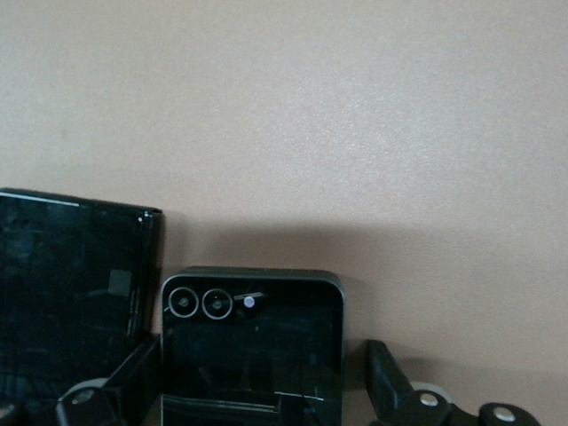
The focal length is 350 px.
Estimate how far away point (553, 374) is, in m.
0.134
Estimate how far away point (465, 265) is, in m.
0.135
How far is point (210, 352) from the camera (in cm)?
12.9
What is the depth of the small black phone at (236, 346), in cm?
13.3
